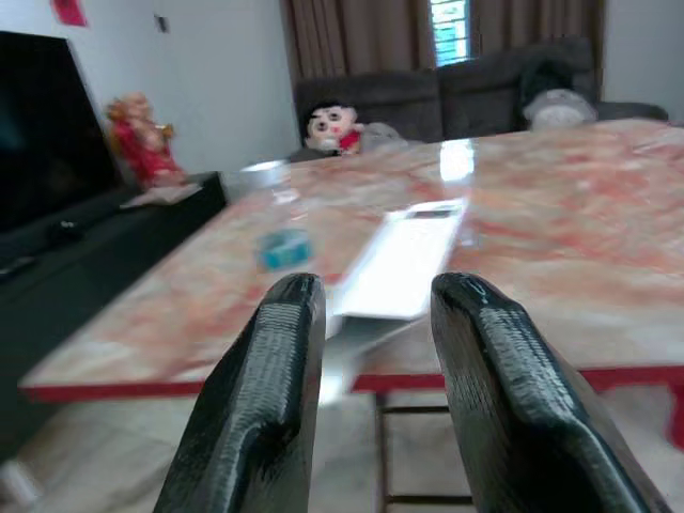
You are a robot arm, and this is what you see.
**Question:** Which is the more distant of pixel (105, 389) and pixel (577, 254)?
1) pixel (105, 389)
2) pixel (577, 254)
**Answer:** 2

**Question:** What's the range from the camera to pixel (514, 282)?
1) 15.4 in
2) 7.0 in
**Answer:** 1

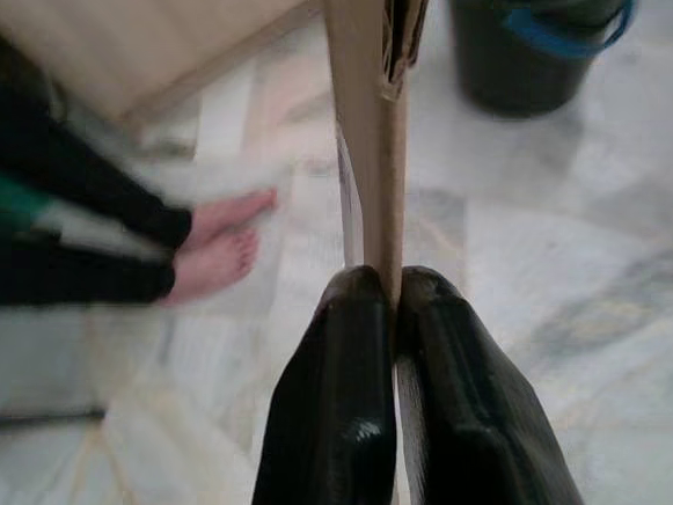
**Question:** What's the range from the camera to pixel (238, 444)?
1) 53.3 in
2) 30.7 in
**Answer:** 2

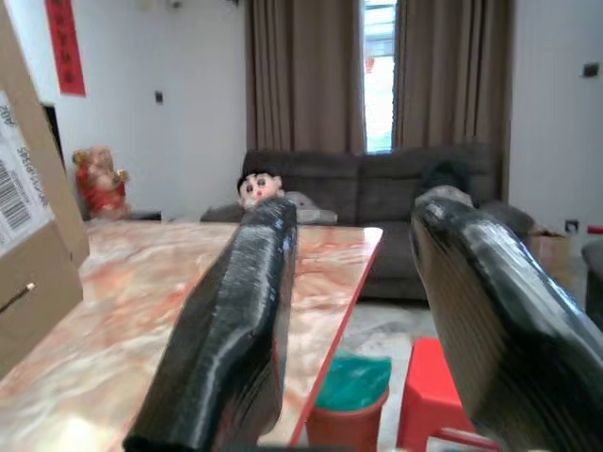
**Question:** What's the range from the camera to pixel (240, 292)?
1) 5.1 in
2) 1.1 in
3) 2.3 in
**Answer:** 3

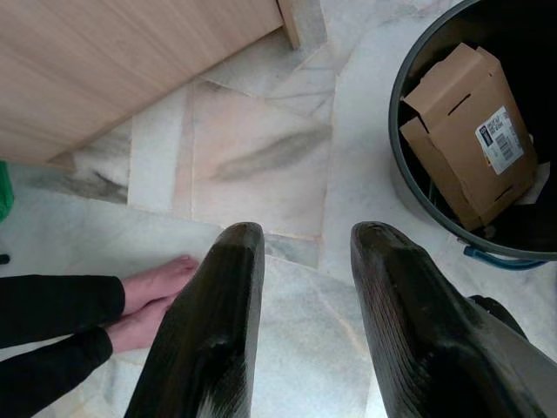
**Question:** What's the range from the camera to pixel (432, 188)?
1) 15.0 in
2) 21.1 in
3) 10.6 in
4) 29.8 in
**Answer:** 2

